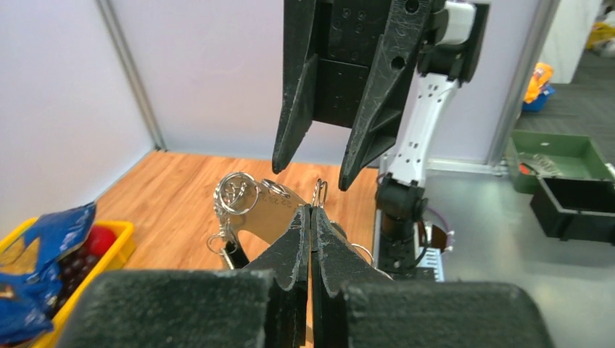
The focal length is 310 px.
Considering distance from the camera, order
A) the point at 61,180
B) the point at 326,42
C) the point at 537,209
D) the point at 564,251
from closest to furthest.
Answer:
the point at 326,42 < the point at 564,251 < the point at 537,209 < the point at 61,180

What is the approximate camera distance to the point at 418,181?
0.543 m

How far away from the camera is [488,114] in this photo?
2.525 ft

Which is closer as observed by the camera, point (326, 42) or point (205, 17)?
point (326, 42)

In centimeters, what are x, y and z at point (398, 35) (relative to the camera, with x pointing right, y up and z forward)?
(5.0, 8.3, 18.3)

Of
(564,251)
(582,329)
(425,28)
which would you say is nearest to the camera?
(425,28)

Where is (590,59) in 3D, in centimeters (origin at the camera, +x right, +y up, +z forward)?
(347.6, 146.8, 388.8)

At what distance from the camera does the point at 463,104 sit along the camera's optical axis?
767mm

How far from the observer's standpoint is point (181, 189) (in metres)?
0.823

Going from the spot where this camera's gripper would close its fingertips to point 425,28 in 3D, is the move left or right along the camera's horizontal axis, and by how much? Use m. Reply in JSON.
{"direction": "right", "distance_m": 0.068}

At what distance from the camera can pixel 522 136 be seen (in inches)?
33.14

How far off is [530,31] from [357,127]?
2.239 feet

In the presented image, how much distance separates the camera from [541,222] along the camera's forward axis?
656 mm

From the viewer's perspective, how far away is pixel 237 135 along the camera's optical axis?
969 mm

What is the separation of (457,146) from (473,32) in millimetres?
406

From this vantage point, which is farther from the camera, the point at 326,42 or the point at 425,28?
the point at 326,42

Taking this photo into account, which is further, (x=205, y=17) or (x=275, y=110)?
(x=275, y=110)

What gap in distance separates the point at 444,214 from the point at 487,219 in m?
0.089

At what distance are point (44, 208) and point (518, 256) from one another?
3.327ft

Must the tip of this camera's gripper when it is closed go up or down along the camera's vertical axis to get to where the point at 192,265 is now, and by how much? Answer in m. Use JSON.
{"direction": "down", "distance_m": 0.160}

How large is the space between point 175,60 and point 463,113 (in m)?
0.781

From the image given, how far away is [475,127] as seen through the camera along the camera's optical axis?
795 mm

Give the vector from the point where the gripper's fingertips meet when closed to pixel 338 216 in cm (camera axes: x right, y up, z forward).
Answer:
(5.9, -7.3, 56.8)

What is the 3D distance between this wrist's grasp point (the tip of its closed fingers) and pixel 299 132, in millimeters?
81

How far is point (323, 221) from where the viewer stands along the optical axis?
12.7 centimetres

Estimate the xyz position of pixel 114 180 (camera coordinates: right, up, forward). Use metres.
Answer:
(-0.561, -0.009, 0.881)

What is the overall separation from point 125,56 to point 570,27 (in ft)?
13.095
